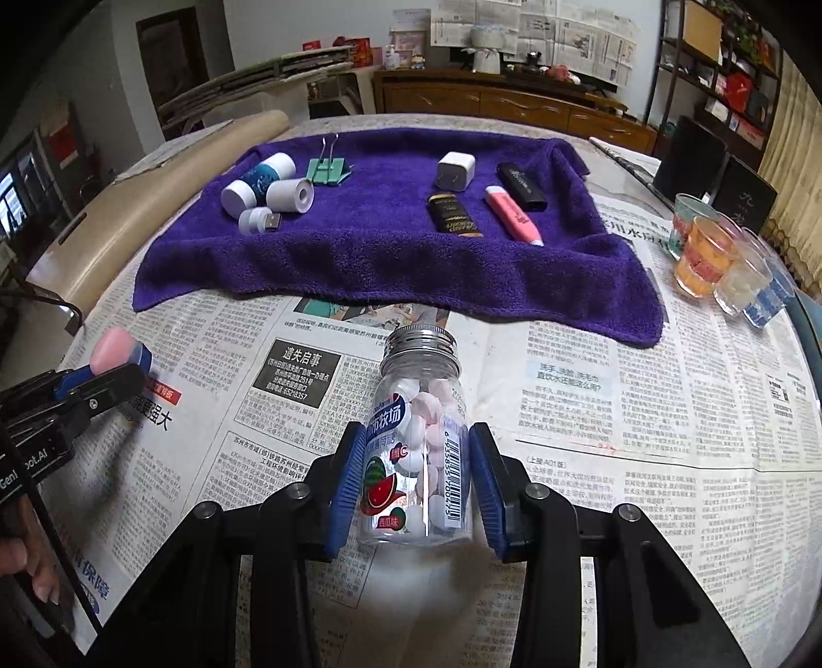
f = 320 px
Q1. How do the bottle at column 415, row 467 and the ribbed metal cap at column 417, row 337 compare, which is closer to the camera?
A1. bottle

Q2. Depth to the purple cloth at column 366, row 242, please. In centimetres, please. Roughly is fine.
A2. 15

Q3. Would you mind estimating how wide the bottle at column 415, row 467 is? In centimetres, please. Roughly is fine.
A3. 3

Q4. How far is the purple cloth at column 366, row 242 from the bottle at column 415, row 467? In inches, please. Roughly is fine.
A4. 4

